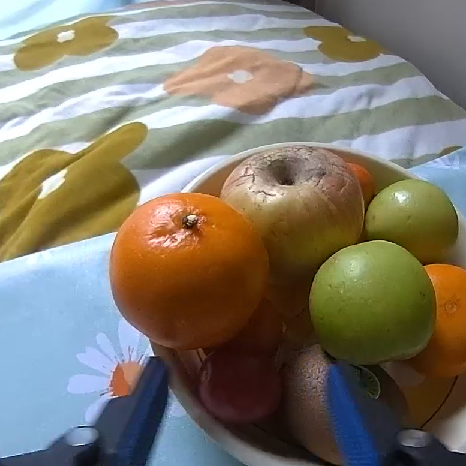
Trimming a strip off just one side edge, which side, left or right, would you crop to cut out the dark red fruit seen at 238,388 but keep the brown fuzzy kiwi? left
If the robot clears objects from left to right in the image, which does it pick first, the dark red fruit seen at 238,388 or the brown fuzzy kiwi? the dark red fruit
